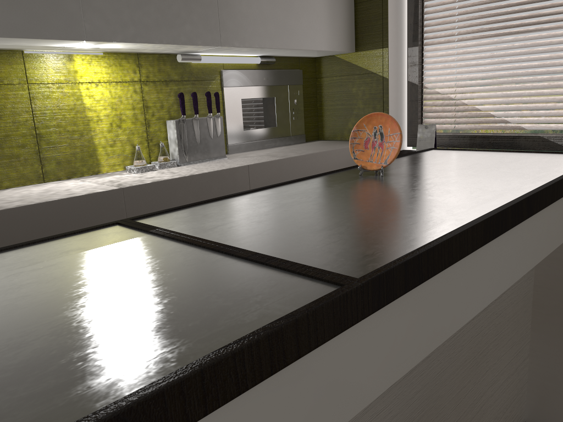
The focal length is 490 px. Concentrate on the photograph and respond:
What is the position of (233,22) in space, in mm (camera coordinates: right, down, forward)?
(-227, -889, 2301)

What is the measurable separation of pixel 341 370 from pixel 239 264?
9.0 inches

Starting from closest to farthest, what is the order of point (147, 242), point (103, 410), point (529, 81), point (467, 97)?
point (103, 410) → point (147, 242) → point (529, 81) → point (467, 97)

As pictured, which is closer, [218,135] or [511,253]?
[511,253]

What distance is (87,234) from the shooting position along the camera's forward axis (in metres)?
1.01

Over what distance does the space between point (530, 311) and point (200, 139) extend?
1.68m

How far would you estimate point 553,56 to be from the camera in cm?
245

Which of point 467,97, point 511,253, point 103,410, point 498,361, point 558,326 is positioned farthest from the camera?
point 467,97

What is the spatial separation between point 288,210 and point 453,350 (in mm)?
702

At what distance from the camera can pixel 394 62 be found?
2919mm

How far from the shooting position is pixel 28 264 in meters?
0.84

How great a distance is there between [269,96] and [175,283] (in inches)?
94.4

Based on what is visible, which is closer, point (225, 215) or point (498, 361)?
point (225, 215)

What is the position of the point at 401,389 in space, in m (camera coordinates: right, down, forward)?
(0.30, 0.45, 1.22)

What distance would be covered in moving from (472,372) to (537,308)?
0.56 m

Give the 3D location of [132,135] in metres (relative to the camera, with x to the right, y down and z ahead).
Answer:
(-0.72, -0.37, 2.36)

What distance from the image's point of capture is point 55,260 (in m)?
0.85

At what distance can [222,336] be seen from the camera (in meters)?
0.54

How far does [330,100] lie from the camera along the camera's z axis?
322 cm

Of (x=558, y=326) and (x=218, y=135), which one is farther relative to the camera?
(x=218, y=135)

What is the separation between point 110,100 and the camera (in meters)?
2.26

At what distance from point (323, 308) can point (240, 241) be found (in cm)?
33

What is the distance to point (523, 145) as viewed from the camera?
8.52ft
